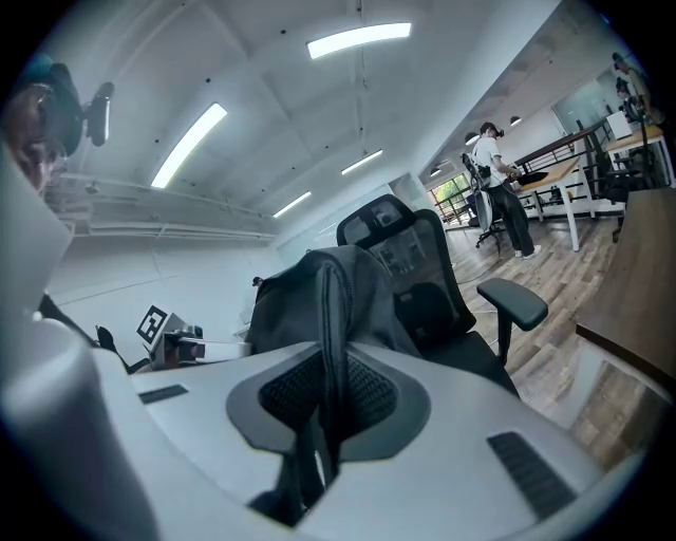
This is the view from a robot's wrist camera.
Is the camera more than 140cm away from the surface at x=218, y=297? Return JSON. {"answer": true}
Is the surface at x=192, y=246 nearer the camera than the surface at x=240, y=140 is? Return JSON. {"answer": false}
What distance separates the surface at x=205, y=172 from the camera in cm? No need to be exact. Return JSON. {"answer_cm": 238}
Tell me how far into the scene the surface at x=467, y=190 sits, measured from the camera. Use cm. No need to be exact. Return JSON. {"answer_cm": 362}
Roughly how far is the surface at x=205, y=172 from the surface at x=218, y=297 in the actual scene in cm? No need to be exact. Return JSON. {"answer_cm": 255}
Depth estimate for the surface at x=453, y=210, please. Use cm. No need to be exact. Return JSON. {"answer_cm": 407}
Would the surface at x=220, y=141 be more than 150cm from the camera in this shot? Return JSON. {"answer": true}
